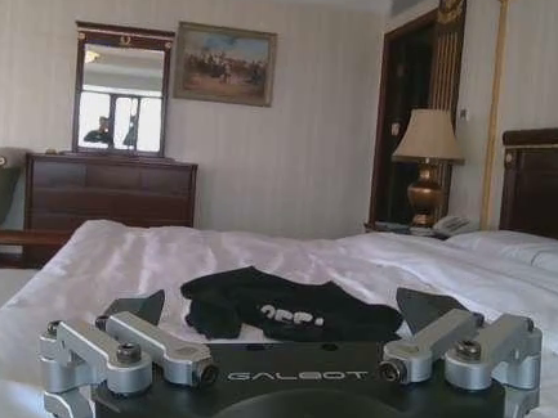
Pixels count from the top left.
1. Is the distance from the camera to the surface at (200, 98) greater than the distance to the T-shirt at (286, 305)? Return a boolean.
True
2. Is the distance from the camera to the surface at (26, 161) greater than the distance to the surface at (165, 99)? Return a boolean.
False
3. Is the distance from the camera to the surface at (383, 134) greater than the distance to the surface at (554, 266)? Return a boolean.
True
4. Looking at this photo, what's the depth of the surface at (146, 108)?
12.4 ft.
5. Guess how far the surface at (259, 16) is from the lens.
13.0 ft.
